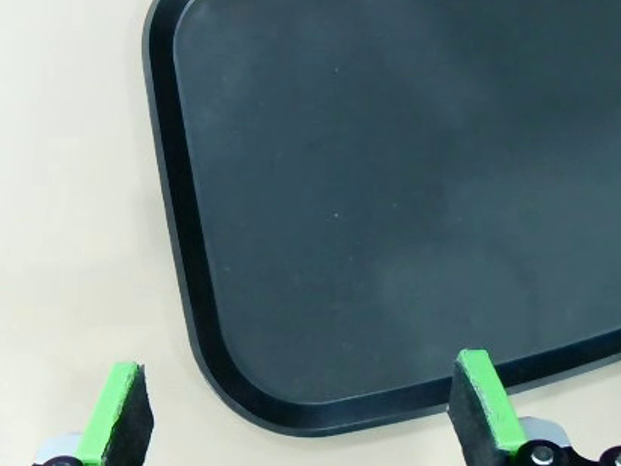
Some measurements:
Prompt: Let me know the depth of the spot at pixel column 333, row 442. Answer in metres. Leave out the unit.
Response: 0.270

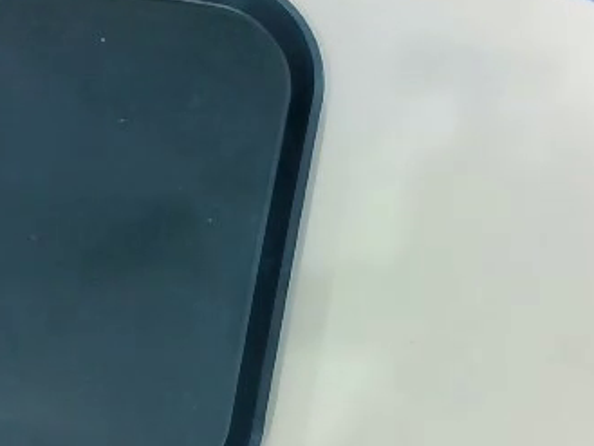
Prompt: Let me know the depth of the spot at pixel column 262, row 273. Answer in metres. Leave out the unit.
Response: 0.286

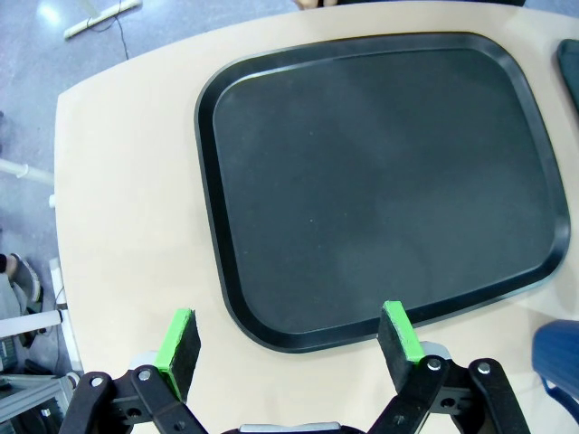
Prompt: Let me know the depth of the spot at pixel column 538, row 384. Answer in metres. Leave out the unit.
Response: 0.245

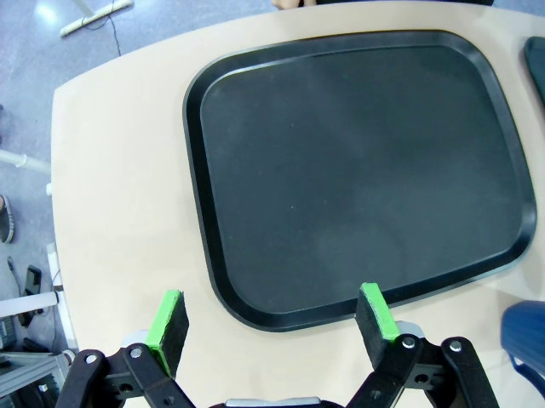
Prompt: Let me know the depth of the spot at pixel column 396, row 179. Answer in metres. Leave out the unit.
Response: 0.269

